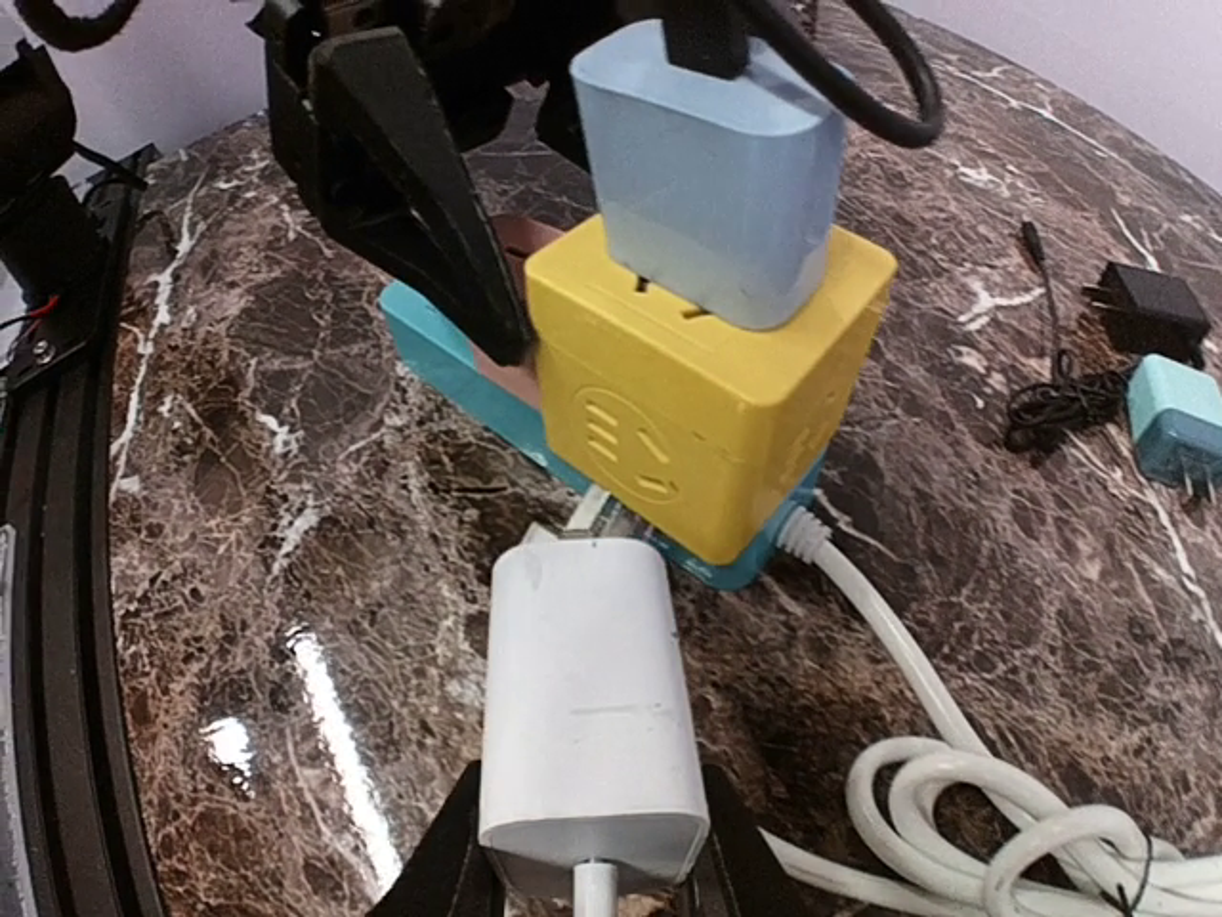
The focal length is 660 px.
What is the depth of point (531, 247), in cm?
16.0
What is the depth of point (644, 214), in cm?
10.6
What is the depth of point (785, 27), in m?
0.068
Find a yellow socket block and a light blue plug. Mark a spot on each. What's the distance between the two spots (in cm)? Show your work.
Yellow socket block: pixel (697, 415), depth ≈ 11.4 cm
Light blue plug: pixel (1156, 402), depth ≈ 17.8 cm
Gap across the image ≈ 18.9 cm
Depth gap = 17.8 − 11.4 = 6.4 cm
Total distance = √(gap across the image² + depth gap²) = √(18.9² + 6.4²) = 20.0 cm
